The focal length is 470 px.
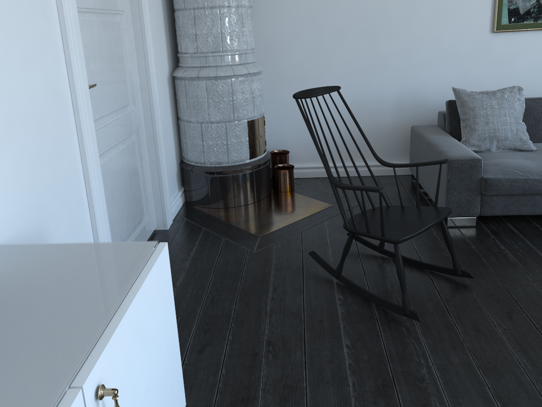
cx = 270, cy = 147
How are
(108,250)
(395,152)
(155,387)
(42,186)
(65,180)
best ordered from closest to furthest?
1. (155,387)
2. (42,186)
3. (65,180)
4. (395,152)
5. (108,250)

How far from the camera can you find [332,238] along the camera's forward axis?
9.99ft

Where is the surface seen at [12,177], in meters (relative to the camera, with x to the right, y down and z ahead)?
(-0.88, 0.10, 1.59)

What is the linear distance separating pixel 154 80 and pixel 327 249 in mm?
1574

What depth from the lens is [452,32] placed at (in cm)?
389

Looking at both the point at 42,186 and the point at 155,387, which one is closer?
the point at 155,387

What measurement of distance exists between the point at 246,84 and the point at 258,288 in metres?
1.59

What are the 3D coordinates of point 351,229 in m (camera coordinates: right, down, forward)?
(0.41, 0.41, 2.37)

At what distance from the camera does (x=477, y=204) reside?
305 centimetres

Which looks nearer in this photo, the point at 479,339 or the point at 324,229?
the point at 479,339

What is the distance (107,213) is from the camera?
2.28m

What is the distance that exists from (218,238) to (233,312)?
851 millimetres

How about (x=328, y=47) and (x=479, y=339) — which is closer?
(x=479, y=339)

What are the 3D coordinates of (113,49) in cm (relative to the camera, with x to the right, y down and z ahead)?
(-89, -55, 263)

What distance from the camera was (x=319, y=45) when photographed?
3971 millimetres

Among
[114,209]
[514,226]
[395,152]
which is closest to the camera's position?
[114,209]

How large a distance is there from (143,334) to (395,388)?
1081 mm

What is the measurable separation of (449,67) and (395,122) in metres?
0.64

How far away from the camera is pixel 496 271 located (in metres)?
2.56

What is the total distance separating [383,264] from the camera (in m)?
2.69

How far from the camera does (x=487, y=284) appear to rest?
244 cm

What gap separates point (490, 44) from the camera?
12.8ft

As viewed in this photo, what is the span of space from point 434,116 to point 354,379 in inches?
108
